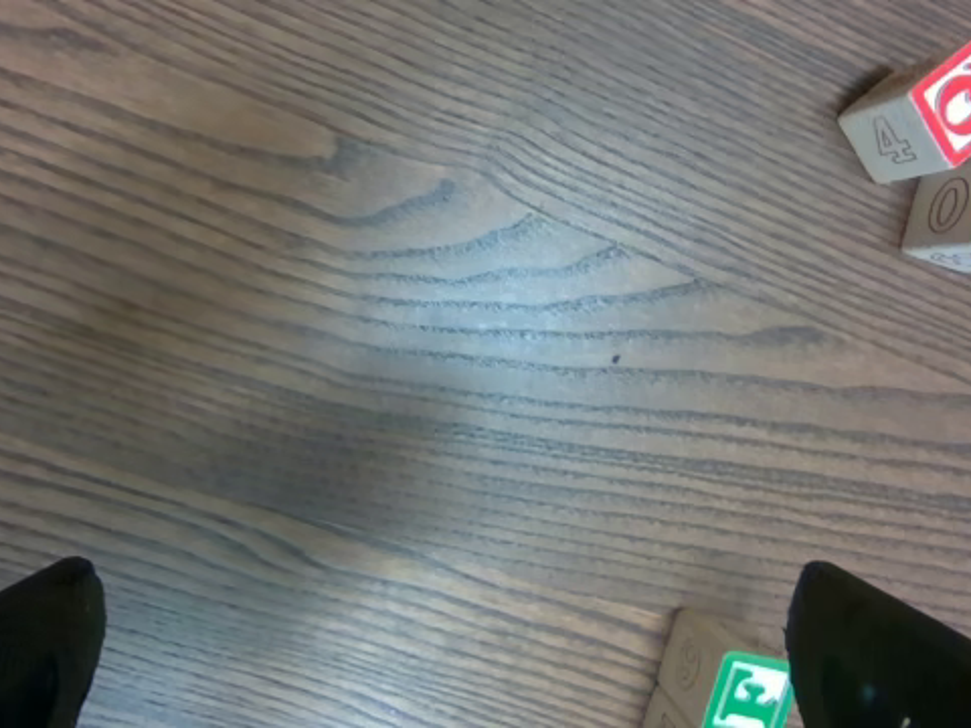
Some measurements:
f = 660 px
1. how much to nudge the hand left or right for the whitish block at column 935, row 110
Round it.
16 centimetres to the right
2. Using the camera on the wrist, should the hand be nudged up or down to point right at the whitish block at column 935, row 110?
Up
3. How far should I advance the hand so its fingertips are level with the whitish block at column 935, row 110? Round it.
15 centimetres
